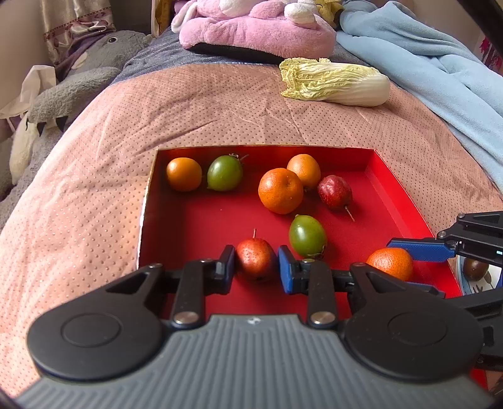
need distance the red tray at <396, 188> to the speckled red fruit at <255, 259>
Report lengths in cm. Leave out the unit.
17.4
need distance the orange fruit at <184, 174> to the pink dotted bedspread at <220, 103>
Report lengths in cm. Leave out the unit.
16.7
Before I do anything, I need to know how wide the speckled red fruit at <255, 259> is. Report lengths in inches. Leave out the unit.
0.9
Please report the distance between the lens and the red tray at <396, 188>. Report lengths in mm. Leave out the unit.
215
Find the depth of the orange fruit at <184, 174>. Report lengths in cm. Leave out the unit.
19.2
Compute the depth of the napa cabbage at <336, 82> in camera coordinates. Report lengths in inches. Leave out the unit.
13.3
